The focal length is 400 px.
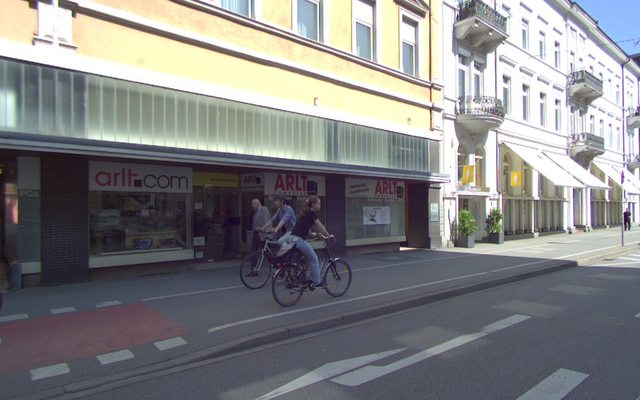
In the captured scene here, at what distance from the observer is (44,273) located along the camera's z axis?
25.6 feet

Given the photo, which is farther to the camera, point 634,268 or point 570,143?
point 570,143

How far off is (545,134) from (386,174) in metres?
16.3

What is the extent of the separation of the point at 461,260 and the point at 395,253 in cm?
257

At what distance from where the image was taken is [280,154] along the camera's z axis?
11.5 meters

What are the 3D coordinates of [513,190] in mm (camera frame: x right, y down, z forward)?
(10322, -458, 21573)

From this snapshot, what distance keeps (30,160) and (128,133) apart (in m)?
1.94

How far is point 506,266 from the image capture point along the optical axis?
36.5 feet

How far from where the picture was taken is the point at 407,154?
15216mm

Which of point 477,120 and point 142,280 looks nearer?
point 142,280

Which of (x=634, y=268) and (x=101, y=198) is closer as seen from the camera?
(x=634, y=268)

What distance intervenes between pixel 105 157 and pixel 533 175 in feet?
73.2

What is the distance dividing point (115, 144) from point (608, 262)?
14.2 meters

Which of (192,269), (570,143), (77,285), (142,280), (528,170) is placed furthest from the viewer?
(570,143)

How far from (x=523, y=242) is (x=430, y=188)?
6194 mm

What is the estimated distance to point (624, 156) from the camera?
3535 centimetres

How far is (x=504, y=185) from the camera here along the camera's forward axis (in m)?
20.7

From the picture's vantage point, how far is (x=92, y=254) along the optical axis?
346 inches

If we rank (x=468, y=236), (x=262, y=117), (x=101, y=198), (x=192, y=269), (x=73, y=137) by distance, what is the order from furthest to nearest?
(x=101, y=198) → (x=468, y=236) → (x=262, y=117) → (x=192, y=269) → (x=73, y=137)

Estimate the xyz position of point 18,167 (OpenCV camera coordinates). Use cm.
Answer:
(-570, -59, 764)

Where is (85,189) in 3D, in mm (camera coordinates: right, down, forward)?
(-4833, -214, 8338)

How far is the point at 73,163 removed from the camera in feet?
26.8

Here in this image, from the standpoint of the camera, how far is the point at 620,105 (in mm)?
34916
